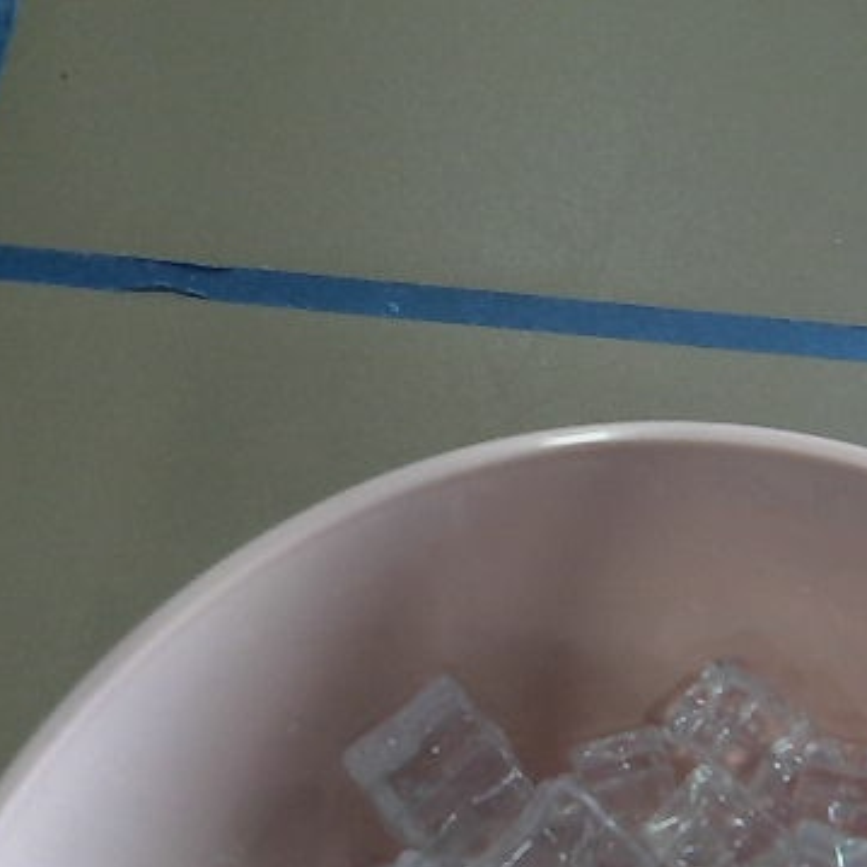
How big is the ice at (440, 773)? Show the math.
Physical span: about 2.8 cm
Endpoints: (394, 714), (492, 840)
Span in the image = sqrt((492 - 394)^2 + (840 - 714)^2) = 160 px
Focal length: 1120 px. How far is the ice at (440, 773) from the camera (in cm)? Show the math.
Depth = focal length * physical span / span in the image = 1120 * 2.8 / 160 = 19.6 cm
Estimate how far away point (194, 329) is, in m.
0.27
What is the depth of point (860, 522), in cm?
16.9
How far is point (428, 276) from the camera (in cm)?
27.9
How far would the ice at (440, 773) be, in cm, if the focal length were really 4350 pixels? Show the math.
Depth = focal length * physical span / span in the image = 4350 * 2.8 / 160 = 76.1 cm
